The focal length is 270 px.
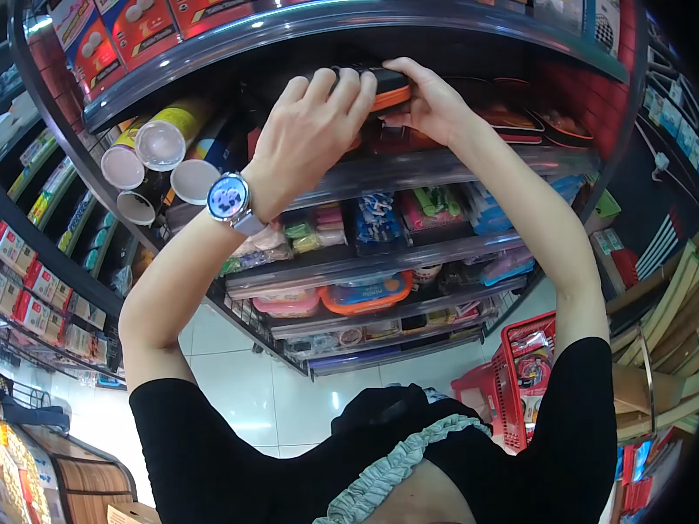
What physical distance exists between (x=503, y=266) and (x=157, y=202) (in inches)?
33.87

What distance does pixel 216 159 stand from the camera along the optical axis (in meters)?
0.28

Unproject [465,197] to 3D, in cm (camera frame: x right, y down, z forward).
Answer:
(27.7, -15.0, 57.9)

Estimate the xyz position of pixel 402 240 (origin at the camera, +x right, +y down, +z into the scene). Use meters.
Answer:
(0.120, -0.048, 0.600)

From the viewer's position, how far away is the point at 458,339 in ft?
4.25

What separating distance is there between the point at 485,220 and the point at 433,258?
15.9cm

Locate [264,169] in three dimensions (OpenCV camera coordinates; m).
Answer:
(-0.071, -0.080, 0.213)

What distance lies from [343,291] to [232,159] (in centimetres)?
48.5

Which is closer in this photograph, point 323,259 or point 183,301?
point 183,301

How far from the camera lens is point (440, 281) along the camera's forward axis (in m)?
0.79

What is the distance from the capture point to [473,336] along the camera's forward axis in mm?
1299

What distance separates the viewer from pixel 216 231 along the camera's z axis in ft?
0.69

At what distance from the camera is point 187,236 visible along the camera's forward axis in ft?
0.69

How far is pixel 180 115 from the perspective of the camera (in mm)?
226

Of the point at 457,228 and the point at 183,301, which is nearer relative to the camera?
the point at 183,301

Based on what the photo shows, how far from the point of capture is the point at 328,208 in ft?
2.02

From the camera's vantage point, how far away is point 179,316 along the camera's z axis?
210 mm

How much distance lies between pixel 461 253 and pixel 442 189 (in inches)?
6.30

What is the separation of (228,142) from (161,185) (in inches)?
4.68

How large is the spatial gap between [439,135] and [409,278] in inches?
19.45
